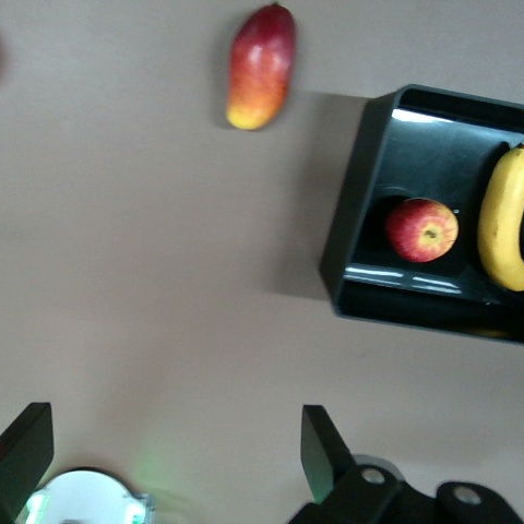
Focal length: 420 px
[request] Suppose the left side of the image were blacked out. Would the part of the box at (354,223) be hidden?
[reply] no
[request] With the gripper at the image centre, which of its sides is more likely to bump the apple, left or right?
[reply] right
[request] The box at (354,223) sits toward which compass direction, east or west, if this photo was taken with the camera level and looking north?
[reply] east
